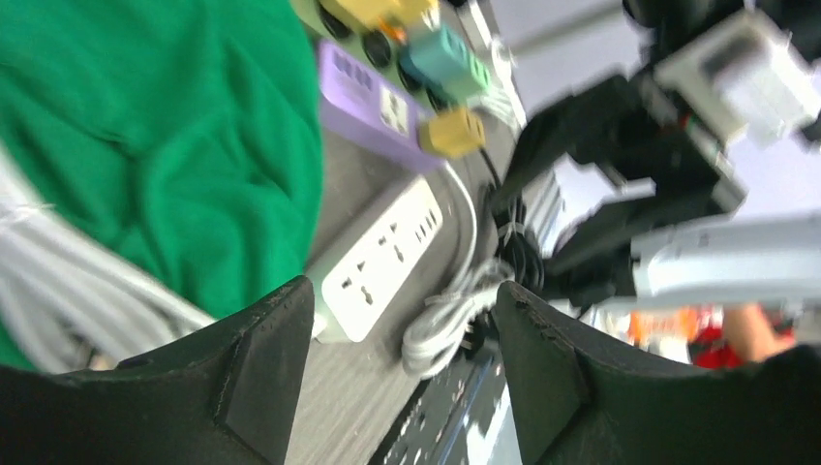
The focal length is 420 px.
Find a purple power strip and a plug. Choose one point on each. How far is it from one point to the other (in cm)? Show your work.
Purple power strip: at (372, 113), depth: about 32.1 cm
Plug: at (451, 135), depth: about 34.5 cm
Offset across the image: about 6.4 cm
Depth offset = 34.5 - 32.1 = 2.4 cm
Total distance = sqrt(offset across the image^2 + depth offset^2) = sqrt(6.4^2 + 2.4^2) = 6.8 cm
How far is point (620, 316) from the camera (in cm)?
98.9
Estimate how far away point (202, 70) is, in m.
0.205
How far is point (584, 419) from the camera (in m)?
0.073
